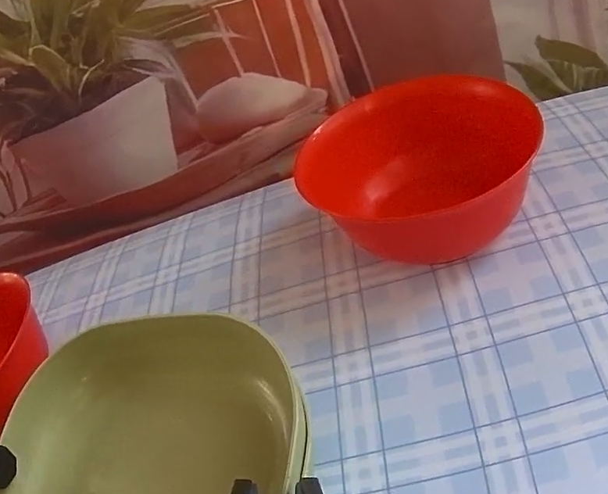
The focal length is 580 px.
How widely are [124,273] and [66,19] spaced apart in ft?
0.688

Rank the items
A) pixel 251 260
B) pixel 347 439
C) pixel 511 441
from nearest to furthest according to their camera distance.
pixel 511 441
pixel 347 439
pixel 251 260

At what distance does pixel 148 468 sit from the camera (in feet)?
0.618

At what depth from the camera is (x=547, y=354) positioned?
8.72 inches

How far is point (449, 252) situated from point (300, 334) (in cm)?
8.1

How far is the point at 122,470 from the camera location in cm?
19.1

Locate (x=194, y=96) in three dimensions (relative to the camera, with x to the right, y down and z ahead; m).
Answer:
(-0.087, -0.126, 0.468)

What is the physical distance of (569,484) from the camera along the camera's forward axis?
0.586ft

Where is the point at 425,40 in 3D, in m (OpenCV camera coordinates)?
(0.100, -0.173, 0.457)

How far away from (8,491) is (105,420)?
48mm

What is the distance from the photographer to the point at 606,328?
0.219 m

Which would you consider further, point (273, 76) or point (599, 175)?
point (273, 76)

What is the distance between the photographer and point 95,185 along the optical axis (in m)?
0.503

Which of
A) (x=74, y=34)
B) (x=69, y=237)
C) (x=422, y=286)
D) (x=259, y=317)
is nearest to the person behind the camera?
(x=422, y=286)

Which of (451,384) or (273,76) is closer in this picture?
(451,384)

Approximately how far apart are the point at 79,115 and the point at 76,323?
196 millimetres

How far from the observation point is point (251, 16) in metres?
0.430

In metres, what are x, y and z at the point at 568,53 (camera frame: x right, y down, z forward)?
(0.229, -0.177, 0.456)

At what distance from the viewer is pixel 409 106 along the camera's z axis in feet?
1.029

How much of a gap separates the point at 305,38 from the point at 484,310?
290mm

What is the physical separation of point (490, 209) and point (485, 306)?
4.6 centimetres

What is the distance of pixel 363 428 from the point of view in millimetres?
227

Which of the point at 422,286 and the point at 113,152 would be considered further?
the point at 113,152
